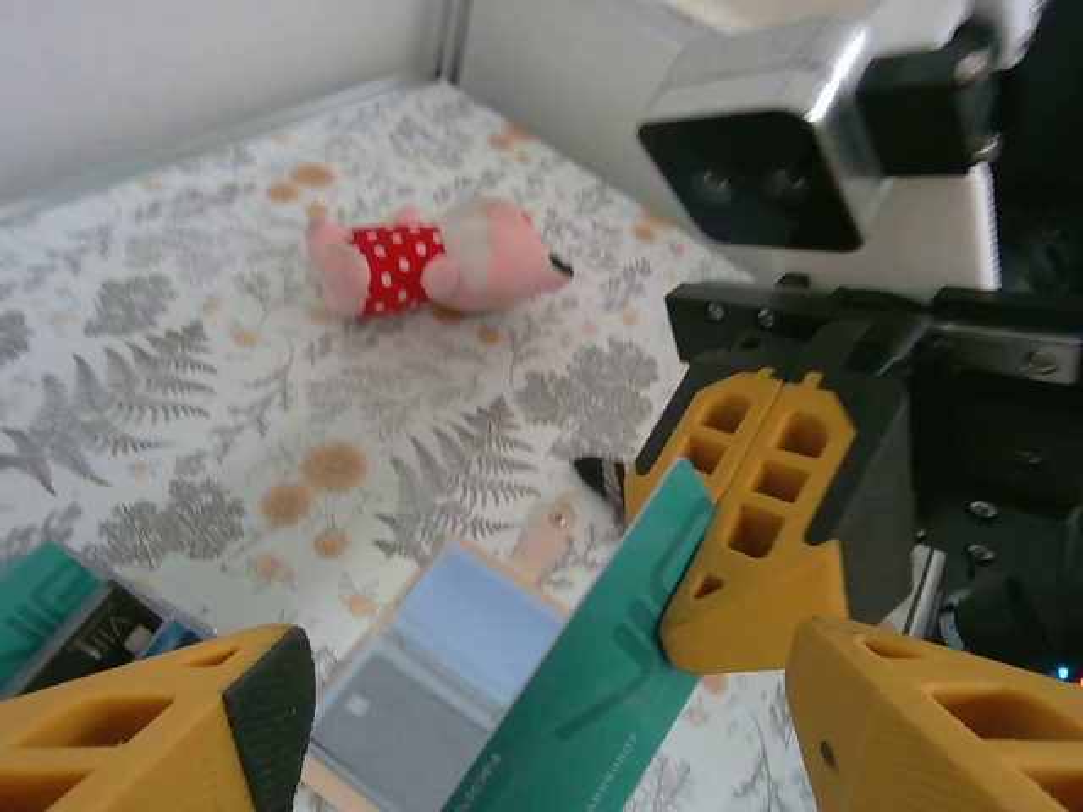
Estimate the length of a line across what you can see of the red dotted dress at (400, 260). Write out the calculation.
Real size ≈ 6.5 cm
Edges: (395, 225), (407, 309)
Size in pixels = √((407 − 395)² + (309 − 225)²) = 85 px
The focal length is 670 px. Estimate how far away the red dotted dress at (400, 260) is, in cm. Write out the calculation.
Depth = focal length × real size ÷ size in pixels = 670 × 6.5 ÷ 85 = 51.2 cm
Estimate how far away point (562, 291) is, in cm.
61.4
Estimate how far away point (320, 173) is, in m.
0.638
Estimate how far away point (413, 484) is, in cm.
44.9
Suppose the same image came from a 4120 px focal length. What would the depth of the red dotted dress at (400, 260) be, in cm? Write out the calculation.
Depth = focal length × real size ÷ size in pixels = 4120 × 6.5 ÷ 85 = 315.1 cm
